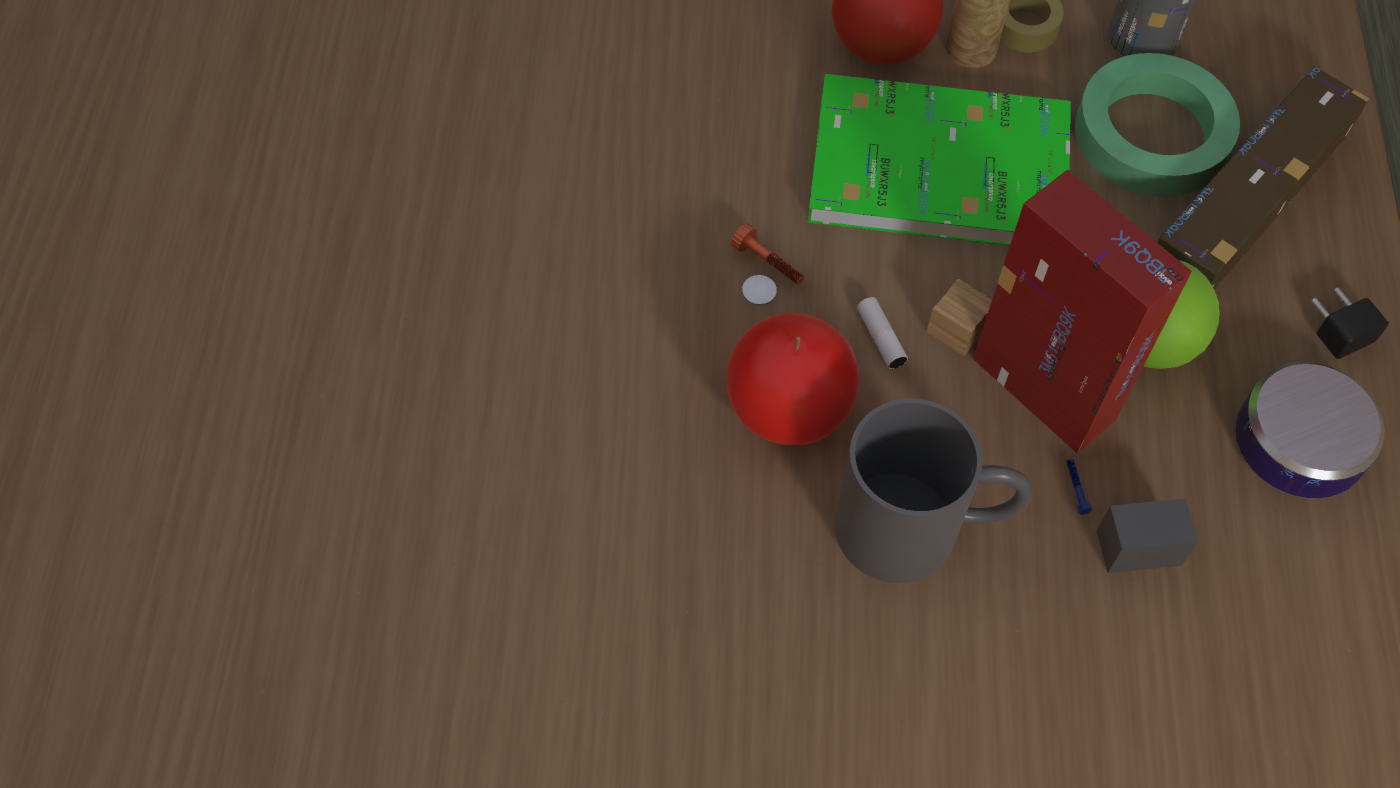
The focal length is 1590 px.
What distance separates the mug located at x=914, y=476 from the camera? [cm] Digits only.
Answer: 101.0
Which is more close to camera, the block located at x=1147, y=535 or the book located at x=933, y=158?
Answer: block
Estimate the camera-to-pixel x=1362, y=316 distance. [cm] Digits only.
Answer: 105.3
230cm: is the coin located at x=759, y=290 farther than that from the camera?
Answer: no
